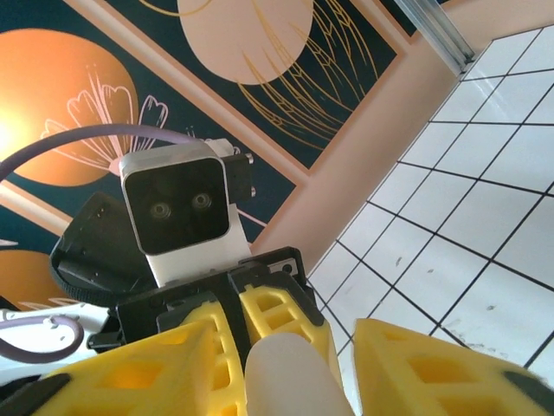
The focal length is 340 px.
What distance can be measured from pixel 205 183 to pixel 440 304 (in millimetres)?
390

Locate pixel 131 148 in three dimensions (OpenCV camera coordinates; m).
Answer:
(-0.268, -0.116, 0.627)

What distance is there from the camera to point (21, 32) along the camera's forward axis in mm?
553

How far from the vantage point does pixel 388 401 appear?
69mm

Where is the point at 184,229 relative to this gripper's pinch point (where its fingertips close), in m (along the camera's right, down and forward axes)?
(-0.043, -0.027, 0.058)

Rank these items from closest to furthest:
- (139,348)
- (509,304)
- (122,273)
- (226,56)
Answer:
(139,348) < (122,273) < (509,304) < (226,56)

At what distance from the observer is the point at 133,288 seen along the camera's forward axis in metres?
0.22

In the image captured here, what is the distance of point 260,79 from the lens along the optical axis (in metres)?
0.66

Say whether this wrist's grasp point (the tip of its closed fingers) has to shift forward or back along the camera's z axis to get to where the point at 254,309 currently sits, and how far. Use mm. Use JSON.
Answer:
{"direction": "forward", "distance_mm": 43}

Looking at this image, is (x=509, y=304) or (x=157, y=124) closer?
(x=509, y=304)

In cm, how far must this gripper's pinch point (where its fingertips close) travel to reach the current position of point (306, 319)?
3.9

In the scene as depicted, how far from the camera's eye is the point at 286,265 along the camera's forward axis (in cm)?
19.0

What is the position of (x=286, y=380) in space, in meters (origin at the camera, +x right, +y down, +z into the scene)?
(0.002, 0.039, 0.080)

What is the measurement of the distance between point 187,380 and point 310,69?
0.69 meters

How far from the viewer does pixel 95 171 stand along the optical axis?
62.1 cm

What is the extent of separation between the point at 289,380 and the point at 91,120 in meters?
0.65

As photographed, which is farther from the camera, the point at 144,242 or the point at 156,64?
the point at 156,64

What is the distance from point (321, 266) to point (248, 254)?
0.52m

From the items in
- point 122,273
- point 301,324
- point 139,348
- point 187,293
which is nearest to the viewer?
point 139,348

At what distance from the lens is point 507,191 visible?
1.455 ft

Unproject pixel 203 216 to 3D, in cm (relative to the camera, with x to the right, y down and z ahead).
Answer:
(-3.2, 0.2, 15.2)

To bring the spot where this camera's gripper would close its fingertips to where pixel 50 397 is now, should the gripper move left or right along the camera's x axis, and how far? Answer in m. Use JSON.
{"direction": "left", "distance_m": 0.040}

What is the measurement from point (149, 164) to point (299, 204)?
0.61 metres

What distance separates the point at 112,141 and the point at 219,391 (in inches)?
24.06

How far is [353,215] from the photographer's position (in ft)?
2.31

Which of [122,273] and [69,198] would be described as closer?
[122,273]

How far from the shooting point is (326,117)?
0.71m
